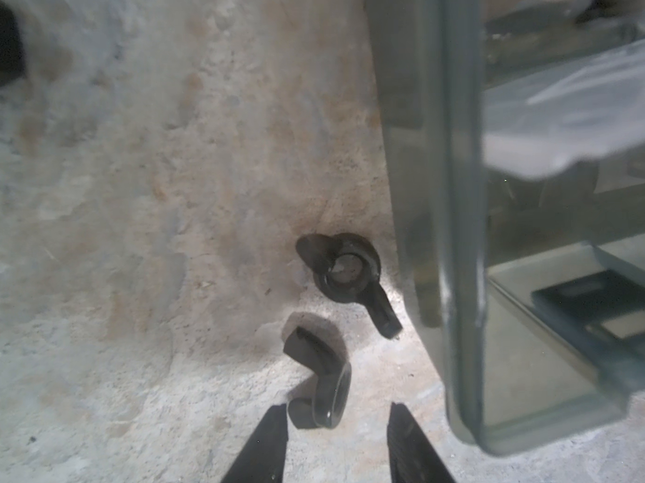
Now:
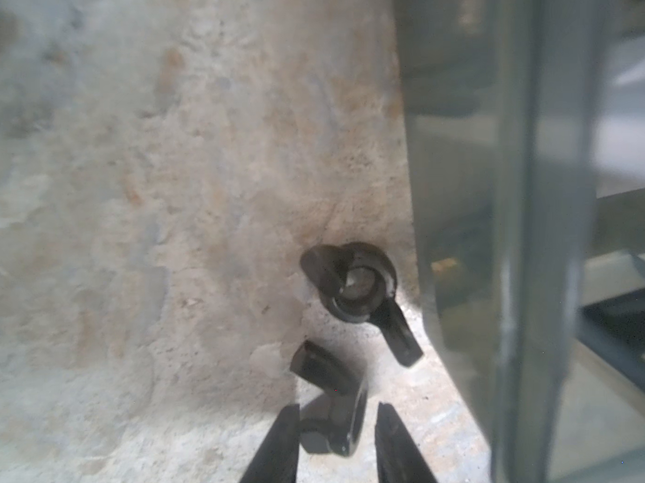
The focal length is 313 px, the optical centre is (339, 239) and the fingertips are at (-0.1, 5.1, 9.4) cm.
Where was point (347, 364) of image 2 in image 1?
[336, 344]
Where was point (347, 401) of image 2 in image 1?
[331, 379]
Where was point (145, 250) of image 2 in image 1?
[168, 239]
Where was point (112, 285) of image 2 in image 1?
[139, 268]
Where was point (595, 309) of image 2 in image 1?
[553, 291]
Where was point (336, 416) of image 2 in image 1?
[322, 393]
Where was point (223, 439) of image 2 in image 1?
[231, 408]
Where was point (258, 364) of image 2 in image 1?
[261, 340]
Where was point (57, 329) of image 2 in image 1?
[93, 306]
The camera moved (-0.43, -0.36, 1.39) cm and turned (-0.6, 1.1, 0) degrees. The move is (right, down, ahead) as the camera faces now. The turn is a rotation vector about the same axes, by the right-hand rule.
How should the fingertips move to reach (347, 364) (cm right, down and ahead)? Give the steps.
Same point in image 1: (336, 344)
Lens distortion: small
Corrected for the turn = (336, 344) rotated by (0.6, -1.1, 0) degrees = (330, 340)
Parallax in y = 340 - 364 = -24 px
Pixels from centre = 340 - 239 = 101 px
Depth = (focal length * move down - pixels from centre * move ahead) / parallax = (313 * (-0.36) - 101 * 1.39) / (-24) = (-112.68 - 140.39) / (-24) = -253.07 / (-24) = 10.5 cm
Right of the camera ~ 0.3 cm
Down from the camera ~ 3.9 cm
Offset = (right, down, depth) - fingertips = (0.3, 3.9, 10.5) - (-0.1, 5.1, 9.4) = (0.4, -1.2, 1.1) cm
Between the fingers? maybe
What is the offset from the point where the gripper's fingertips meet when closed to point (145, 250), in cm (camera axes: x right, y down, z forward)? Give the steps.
Same point in image 1: (168, 239)
Lens distortion: small
Corrected for the turn = (168, 239) rotated by (0.6, -1.1, 0) degrees = (160, 236)
Parallax in x = 160 - 145 = 15 px
Pixels from centre = 160 - 339 = -179 px
Depth = (focal length * move right - pixels from centre * move ahead) / parallax = (313 * (-0.43) - (-179) * 1.39) / 15 = (-134.59 - (-248.81)) / 15 = 114.22 / 15 = 7.6 cm
Right of the camera = (x - centre x) * depth / focal length = (145 - 339) * 7.6 / 313 = -4.7 cm
Down from the camera = (y - centre y) * depth / focal length = (250 - 239) * 7.6 / 313 = 0.3 cm
Offset = (right, down, depth) - fingertips = (-4.7, 0.3, 7.6) - (-0.1, 5.1, 9.4) = (-4.6, -4.8, -1.8) cm
Between the fingers? no
